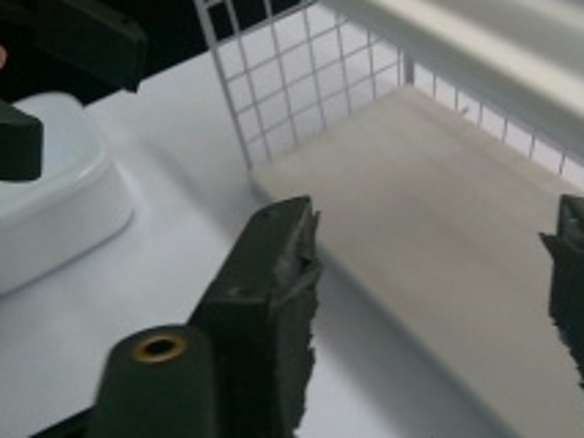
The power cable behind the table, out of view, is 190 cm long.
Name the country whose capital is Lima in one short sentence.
Lima is the capital of Peru.

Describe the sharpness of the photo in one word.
Blurry

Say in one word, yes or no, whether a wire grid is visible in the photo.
Yes

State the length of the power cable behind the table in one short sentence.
The power cable is 190 cm long.

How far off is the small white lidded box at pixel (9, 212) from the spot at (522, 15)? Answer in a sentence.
It's about 32.1 centimeters.

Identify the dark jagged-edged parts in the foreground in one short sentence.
They are the fingers of a gripper.

